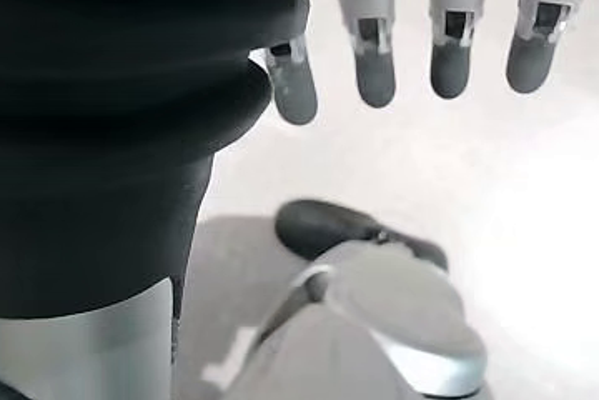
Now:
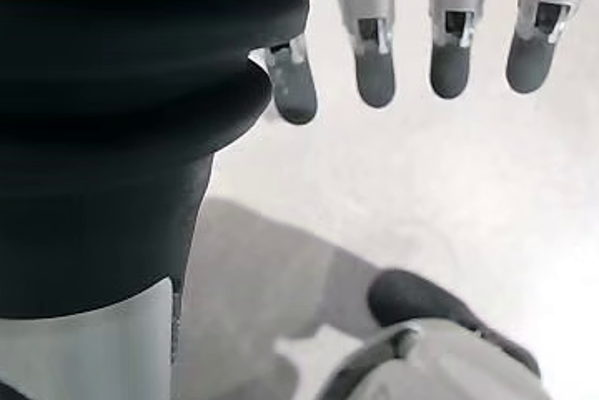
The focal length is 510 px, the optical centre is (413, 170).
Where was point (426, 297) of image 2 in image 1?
[331, 219]
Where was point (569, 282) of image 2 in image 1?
[461, 177]
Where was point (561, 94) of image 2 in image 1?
[422, 4]
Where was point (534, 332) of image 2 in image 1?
[438, 228]
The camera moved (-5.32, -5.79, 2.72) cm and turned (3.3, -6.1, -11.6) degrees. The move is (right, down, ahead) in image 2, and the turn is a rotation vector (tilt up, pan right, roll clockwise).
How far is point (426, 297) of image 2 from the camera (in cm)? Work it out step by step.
Match in image 1: (331, 219)
Lens distortion: small
With the camera's turn undone = (331, 219) rotated by (-3.3, 6.1, 11.6) degrees = (374, 236)
Disparity in y = 236 - 297 = -61 px
Pixels from centre = 236 - 170 = 66 px
Depth = (focal length × move down - pixels from centre × move ahead) / disparity = (510 × (-5.79) - 66 × 2.72) / (-61) = (-2952.9 - 179.52) / (-61) = -3132.42 / (-61) = 51.4 cm
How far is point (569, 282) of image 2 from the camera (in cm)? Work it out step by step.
Match in image 1: (461, 177)
Lens distortion: small
With the camera's turn undone = (461, 177) rotated by (-3.3, 6.1, 11.6) degrees = (511, 222)
Disparity in y = 222 - 282 = -60 px
Pixels from centre = 222 - 170 = 52 px
Depth = (focal length × move down - pixels from centre × move ahead) / disparity = (510 × (-5.79) - 52 × 2.72) / (-60) = (-2952.9 - 141.44) / (-60) = -3094.34 / (-60) = 51.6 cm
